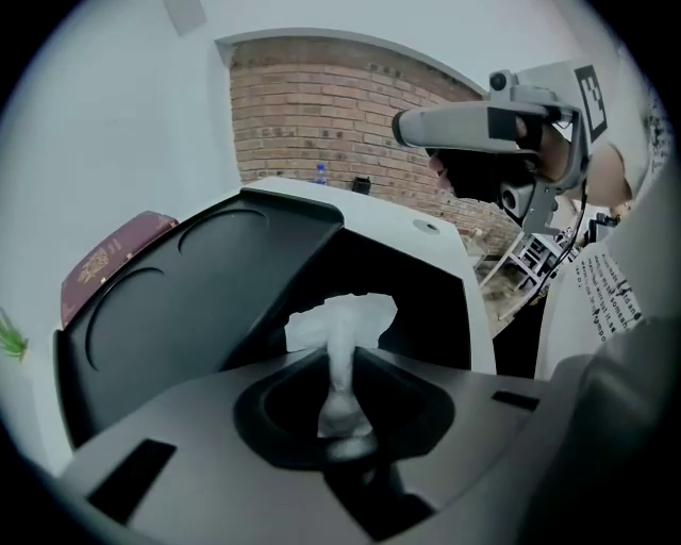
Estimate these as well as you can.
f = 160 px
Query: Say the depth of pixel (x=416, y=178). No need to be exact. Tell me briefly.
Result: Along the camera's viewing axis, pixel (x=416, y=178) is 1.09 m out.
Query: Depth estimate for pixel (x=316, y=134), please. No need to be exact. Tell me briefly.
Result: The image puts pixel (x=316, y=134) at a depth of 0.82 m.
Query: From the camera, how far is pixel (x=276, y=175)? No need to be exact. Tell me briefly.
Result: Pixel (x=276, y=175) is at a depth of 0.96 m.
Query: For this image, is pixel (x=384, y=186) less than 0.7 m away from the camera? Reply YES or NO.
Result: NO
